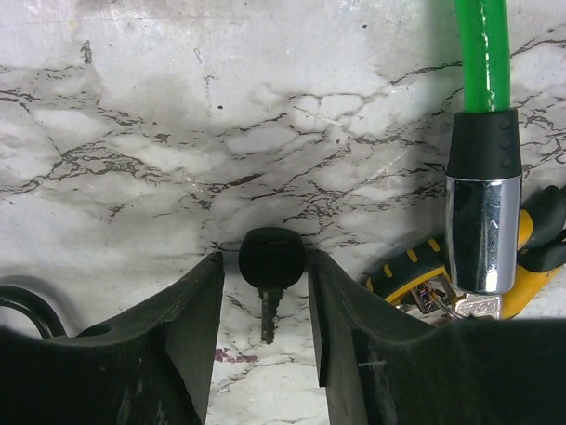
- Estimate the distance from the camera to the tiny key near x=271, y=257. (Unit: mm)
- Approximately 145 mm.
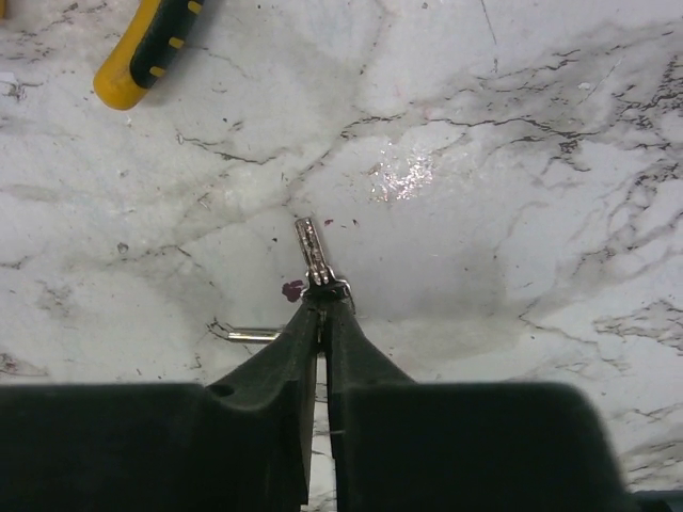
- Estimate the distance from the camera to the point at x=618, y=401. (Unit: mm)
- Approximately 188 mm.
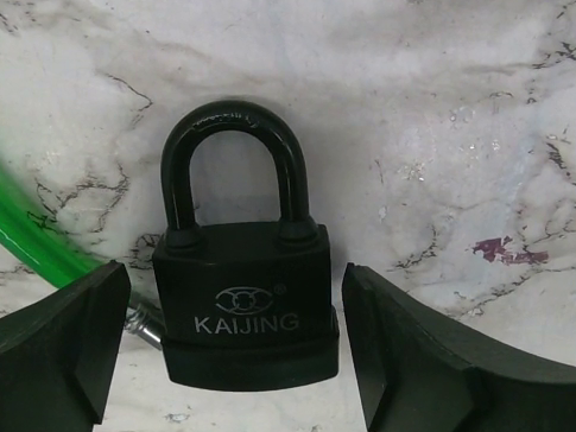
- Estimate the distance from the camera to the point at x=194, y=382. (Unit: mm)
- Approximately 150 mm.
